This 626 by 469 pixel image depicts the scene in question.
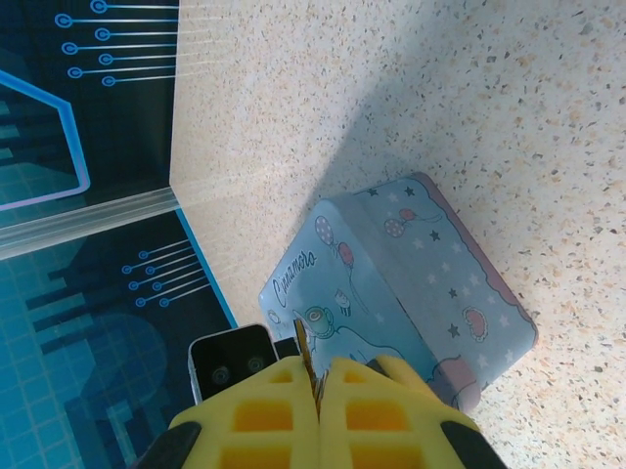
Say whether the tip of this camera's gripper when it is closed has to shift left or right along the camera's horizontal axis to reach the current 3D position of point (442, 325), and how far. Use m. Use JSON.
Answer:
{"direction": "right", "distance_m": 0.061}

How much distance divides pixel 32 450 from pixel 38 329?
0.623ft

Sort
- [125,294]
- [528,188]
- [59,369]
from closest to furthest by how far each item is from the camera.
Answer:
[528,188] → [59,369] → [125,294]

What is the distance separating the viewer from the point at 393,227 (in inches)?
8.06

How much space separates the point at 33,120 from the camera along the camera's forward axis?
529 millimetres

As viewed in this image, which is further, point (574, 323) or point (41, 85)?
point (41, 85)

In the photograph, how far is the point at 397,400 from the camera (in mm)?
71

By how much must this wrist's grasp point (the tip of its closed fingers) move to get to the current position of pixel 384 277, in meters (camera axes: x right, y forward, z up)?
(0.033, 0.093, 0.016)

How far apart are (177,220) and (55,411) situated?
1.349 ft

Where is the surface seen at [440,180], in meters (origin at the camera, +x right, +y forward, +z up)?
(0.076, 0.231, 0.035)

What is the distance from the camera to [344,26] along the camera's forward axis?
0.255 meters

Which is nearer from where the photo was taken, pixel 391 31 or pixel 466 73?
pixel 466 73

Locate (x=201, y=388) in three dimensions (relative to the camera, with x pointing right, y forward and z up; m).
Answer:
(-0.054, 0.184, -0.073)

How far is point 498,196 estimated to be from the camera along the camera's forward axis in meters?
0.203

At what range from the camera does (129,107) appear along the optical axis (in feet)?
1.936

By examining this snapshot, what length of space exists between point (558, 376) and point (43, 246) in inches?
32.30

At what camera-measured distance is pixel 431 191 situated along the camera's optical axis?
23.0cm

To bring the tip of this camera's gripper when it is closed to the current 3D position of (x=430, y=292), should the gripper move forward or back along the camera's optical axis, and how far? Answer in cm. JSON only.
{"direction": "forward", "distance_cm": 10.0}

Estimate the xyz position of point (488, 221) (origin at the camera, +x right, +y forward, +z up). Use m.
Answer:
(0.097, 0.212, 0.010)

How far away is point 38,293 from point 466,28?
2.570 ft

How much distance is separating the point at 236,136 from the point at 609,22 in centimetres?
36.8

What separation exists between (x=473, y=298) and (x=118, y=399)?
66.5 centimetres

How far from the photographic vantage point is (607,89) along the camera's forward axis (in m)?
0.151

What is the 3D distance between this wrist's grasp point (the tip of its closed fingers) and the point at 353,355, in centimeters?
14.5

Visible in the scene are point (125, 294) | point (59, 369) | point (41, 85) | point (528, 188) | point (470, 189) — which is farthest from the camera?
point (125, 294)

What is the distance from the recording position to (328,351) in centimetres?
25.6
